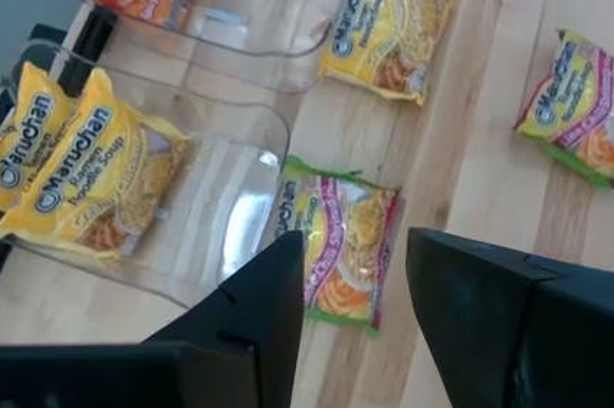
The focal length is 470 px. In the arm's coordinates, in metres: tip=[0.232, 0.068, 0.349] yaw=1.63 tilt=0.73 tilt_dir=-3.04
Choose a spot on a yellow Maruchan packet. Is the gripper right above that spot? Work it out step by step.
Yellow Maruchan packet: pixel (85, 210)
Where the gripper would land: (336, 331)
Offset right in the image ~ -0.210 m
Offset up in the image ~ 0.092 m
Image right, in the arm's axes = (cos(yaw), sin(yaw)) = (cos(1.63), sin(1.63)) = (-0.059, 0.998)
Image up, in the arm's axes = (-sin(yaw), cos(yaw)) = (-0.998, -0.059)
Move = offset right * image right + offset up * image up = -0.210 * (-0.059, 0.998) + 0.092 * (-0.998, -0.059) = (-0.079, -0.215) m
Target = tip + move = (0.232, 0.068) + (-0.079, -0.215) = (0.153, -0.147) m
Length of the move = sqrt((-0.079)**2 + (-0.215)**2) = 0.229 m
Lined up (within 0.02 m)? 0.229 >= 0.02, so no
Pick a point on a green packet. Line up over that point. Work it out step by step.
Green packet: pixel (338, 207)
Where the gripper would land: (336, 331)
Offset right in the image ~ 0.003 m
Offset up in the image ~ 0.106 m
Image right, in the arm's axes = (cos(yaw), sin(yaw)) = (cos(1.63), sin(1.63)) = (-0.059, 0.998)
Image up, in the arm's axes = (-sin(yaw), cos(yaw)) = (-0.998, -0.059)
Move = offset right * image right + offset up * image up = 0.003 * (-0.059, 0.998) + 0.106 * (-0.998, -0.059) = (-0.106, -0.003) m
Target = tip + move = (0.232, 0.068) + (-0.106, -0.003) = (0.126, 0.065) m
Length of the move = sqrt((-0.106)**2 + (-0.003)**2) = 0.106 m
Already lined up (within 0.02 m)? 0.106 >= 0.02, so no
